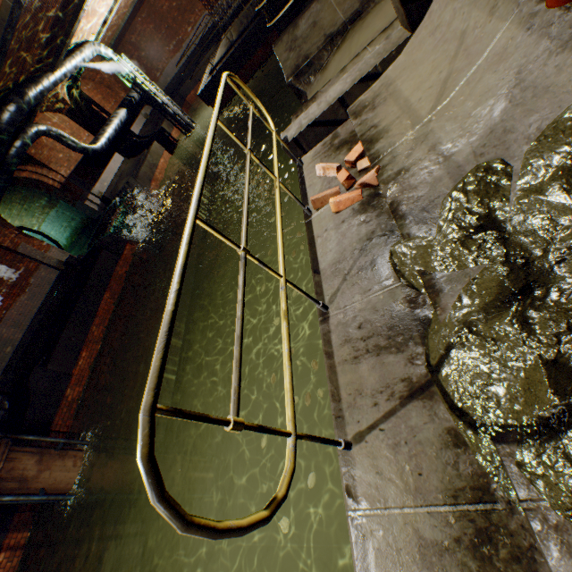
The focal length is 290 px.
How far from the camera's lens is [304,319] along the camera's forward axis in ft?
32.8

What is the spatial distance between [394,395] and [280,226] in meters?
1.48

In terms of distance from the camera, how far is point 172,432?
10500 mm

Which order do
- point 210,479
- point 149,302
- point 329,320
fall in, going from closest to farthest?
point 329,320
point 210,479
point 149,302

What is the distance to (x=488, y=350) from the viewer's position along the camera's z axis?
4.23ft

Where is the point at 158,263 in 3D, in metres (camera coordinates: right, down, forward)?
(-6.06, -1.08, 13.61)

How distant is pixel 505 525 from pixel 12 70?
580 inches

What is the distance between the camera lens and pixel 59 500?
6.76 metres

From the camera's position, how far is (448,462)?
4.61 ft

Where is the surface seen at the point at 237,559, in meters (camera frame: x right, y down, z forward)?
(-1.27, 7.13, 7.46)

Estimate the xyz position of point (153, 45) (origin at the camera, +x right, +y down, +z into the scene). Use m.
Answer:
(-10.11, -18.34, 21.78)

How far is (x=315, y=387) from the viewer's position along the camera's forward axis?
8414 millimetres

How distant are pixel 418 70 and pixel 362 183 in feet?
3.86

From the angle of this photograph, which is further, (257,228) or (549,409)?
(257,228)

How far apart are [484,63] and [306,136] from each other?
2006 mm

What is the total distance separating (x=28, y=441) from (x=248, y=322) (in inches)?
292

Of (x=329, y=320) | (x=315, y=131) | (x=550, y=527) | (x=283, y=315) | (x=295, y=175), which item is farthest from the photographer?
(x=295, y=175)

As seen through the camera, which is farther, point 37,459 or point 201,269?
point 201,269

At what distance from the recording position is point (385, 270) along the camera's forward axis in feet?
7.07

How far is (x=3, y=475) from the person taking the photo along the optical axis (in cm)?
580

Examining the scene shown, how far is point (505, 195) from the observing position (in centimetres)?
163

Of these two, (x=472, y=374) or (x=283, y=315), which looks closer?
(x=472, y=374)

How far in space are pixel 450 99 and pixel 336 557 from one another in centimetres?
813
